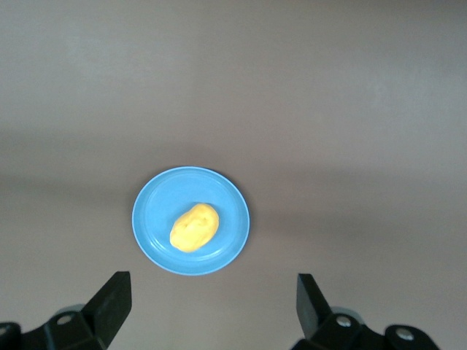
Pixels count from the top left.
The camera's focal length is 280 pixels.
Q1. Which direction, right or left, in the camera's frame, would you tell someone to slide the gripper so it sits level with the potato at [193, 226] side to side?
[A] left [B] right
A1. [A] left

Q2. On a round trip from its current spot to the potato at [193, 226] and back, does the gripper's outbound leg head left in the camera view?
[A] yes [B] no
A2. [A] yes

